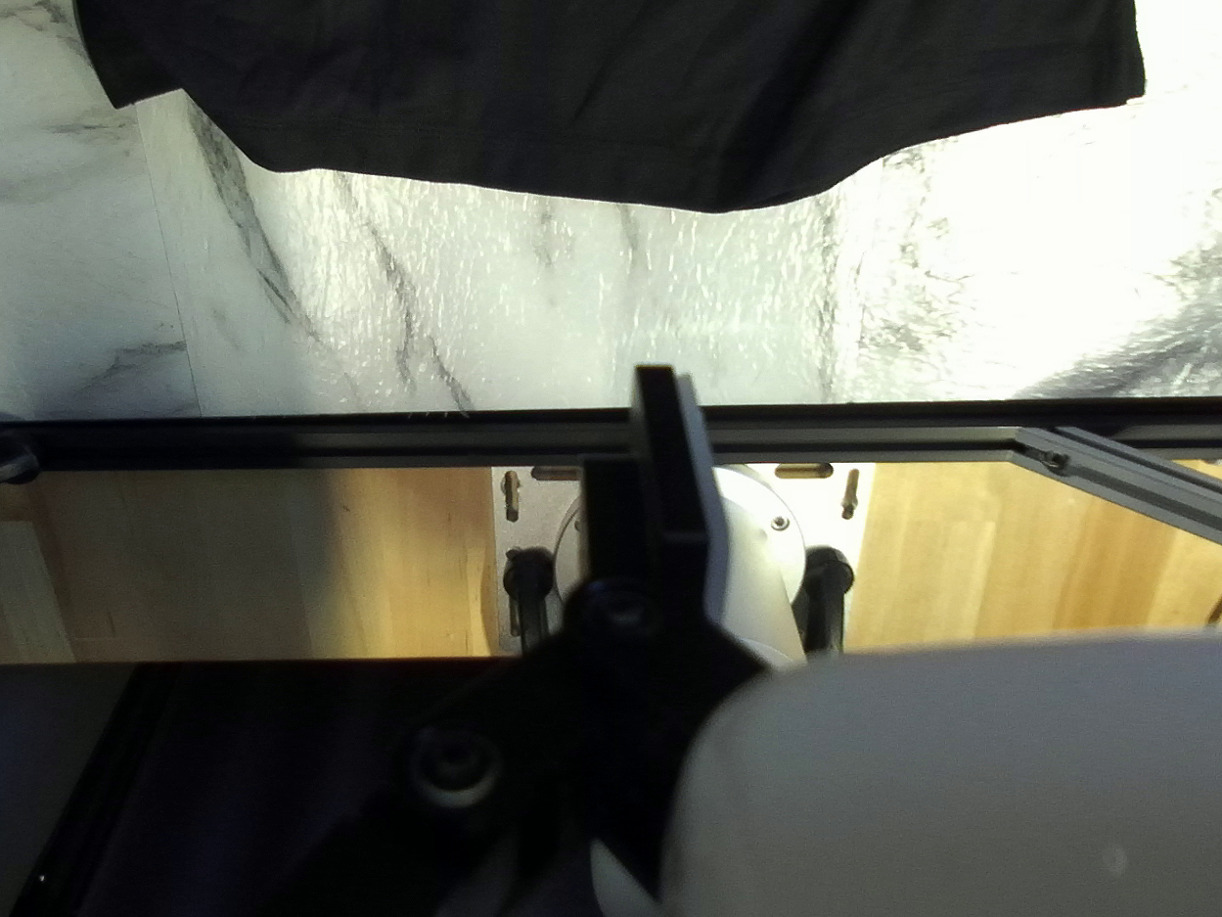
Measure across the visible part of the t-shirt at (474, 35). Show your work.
True size ≈ 40.1 cm
Edges: (84, 35), (1136, 35)
Size in the image = 1136 − 84 = 1052 px
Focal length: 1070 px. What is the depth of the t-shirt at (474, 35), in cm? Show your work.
Depth = focal length × true size / size in the image = 1070 × 40.1 / 1052 = 40.8 cm
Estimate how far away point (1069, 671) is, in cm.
8.0
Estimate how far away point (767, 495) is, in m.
0.54
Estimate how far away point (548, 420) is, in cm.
50.5
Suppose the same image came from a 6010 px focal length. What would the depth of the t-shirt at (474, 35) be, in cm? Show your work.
Depth = focal length × true size / size in the image = 6010 × 40.1 / 1052 = 229.1 cm
